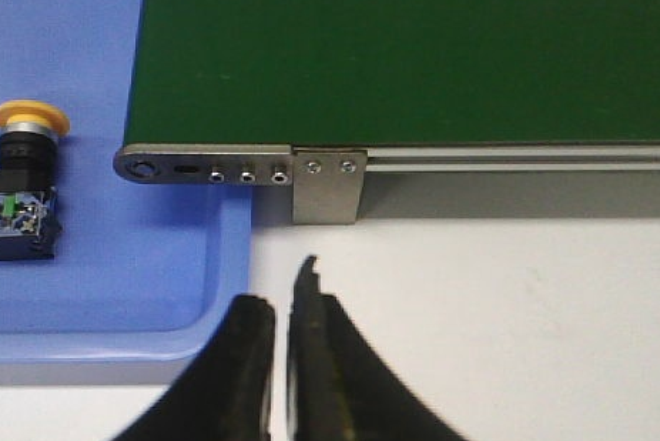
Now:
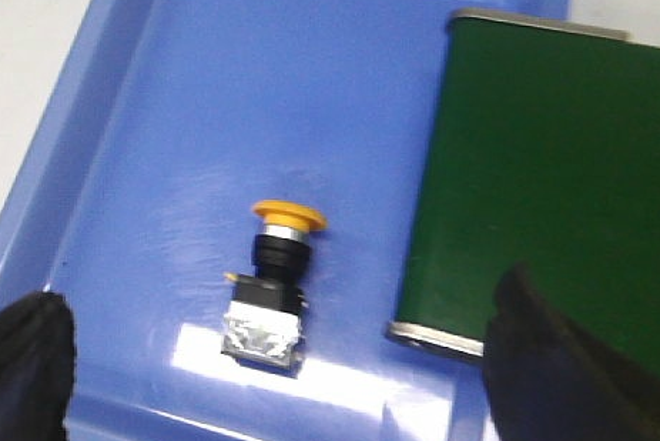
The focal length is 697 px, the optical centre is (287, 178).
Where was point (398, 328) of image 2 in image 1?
[126, 150]
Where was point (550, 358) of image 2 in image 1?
on the gripper
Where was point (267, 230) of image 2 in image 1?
[7, 130]
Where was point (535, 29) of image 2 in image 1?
out of view
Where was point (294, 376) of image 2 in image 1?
[56, 262]
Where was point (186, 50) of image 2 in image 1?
out of view
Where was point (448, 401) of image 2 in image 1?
[204, 247]
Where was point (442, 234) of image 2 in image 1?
[155, 76]
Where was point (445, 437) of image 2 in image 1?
[204, 275]
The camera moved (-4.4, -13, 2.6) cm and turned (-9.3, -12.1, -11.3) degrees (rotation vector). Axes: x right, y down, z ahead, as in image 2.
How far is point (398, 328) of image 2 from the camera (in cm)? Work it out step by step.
Match in image 1: (126, 150)
Lens distortion: small
Corrected for the turn = (126, 150) rotated by (9.3, 12.1, 11.3) degrees = (293, 21)
Parallax in y = 21 − 328 = -307 px
Pixels from centre = 21 − 178 = -157 px
Depth = (focal length × move down − pixels from centre × move ahead) ÷ parallax = (697 × (-13) − (-157) × 2.6) ÷ (-307) = (-9061 − (-408.2)) ÷ (-307) = -8652.8 ÷ (-307) = 28.2 cm
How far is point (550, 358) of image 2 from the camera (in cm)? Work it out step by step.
Match in image 1: it moves with the camera, so can't triangulate
Depth by eye ≈ 9.3 cm
